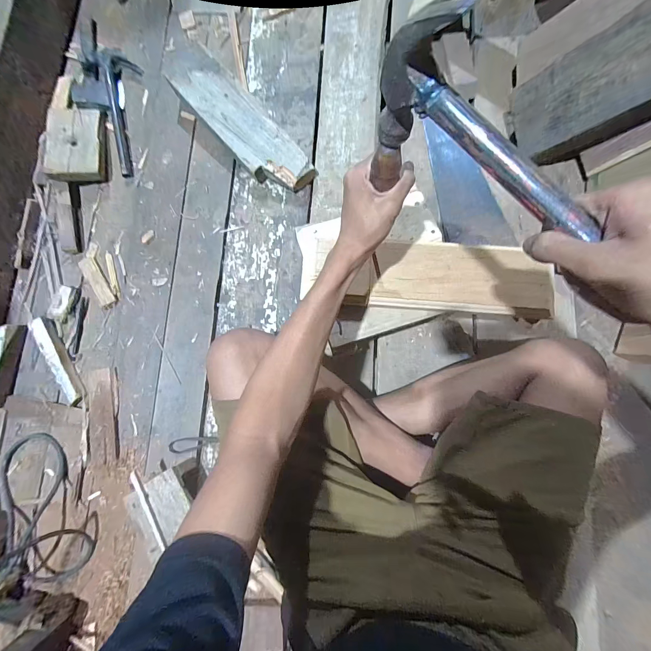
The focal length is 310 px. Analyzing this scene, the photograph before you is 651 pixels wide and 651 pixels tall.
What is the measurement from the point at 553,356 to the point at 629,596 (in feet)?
1.418

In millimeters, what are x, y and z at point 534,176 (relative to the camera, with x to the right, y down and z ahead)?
(136, -97, 200)

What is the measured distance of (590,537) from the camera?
20.63 inches

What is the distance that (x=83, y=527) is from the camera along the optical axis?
60.2 cm

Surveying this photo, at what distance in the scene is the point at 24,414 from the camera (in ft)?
2.147

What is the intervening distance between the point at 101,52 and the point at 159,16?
0.171 metres

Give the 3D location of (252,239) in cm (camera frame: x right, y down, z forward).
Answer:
(-15.8, -18.7, 66.8)

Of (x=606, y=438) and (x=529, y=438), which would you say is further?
(x=606, y=438)

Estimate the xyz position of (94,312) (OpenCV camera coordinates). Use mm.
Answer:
(-506, -27, 675)

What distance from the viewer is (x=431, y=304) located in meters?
0.471

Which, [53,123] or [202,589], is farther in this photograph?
[53,123]

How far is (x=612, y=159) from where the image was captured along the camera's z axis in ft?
1.896

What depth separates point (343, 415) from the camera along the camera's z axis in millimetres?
444

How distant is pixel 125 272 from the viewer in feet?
2.228

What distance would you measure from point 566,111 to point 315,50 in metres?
0.555

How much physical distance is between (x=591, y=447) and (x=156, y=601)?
49.8 cm

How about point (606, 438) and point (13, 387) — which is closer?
point (606, 438)

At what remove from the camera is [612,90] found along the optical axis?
1.610 feet

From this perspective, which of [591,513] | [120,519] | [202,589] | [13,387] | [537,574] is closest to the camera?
[202,589]

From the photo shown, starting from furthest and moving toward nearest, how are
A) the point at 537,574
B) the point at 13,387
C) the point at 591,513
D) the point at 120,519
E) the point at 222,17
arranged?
the point at 222,17
the point at 13,387
the point at 120,519
the point at 591,513
the point at 537,574

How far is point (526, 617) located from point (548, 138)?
731 millimetres

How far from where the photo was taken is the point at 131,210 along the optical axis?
69.7 centimetres

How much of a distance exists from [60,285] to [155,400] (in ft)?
1.121
